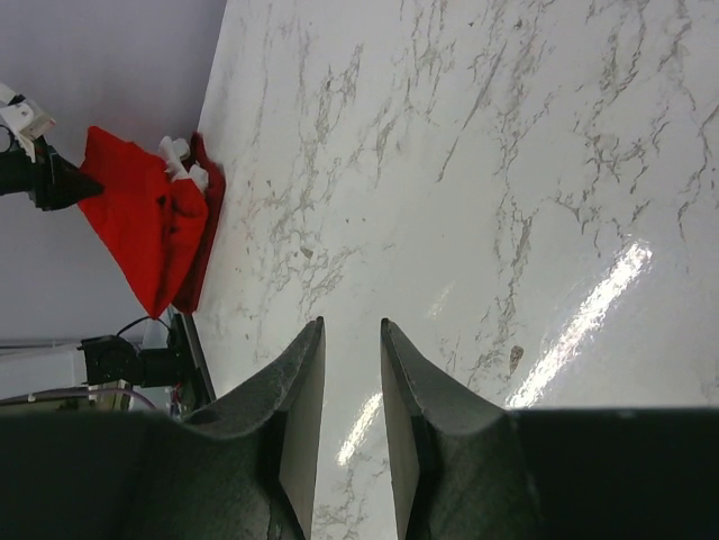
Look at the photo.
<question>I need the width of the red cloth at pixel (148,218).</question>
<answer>15.5 cm</answer>
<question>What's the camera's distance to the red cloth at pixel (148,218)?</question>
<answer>61.1 cm</answer>
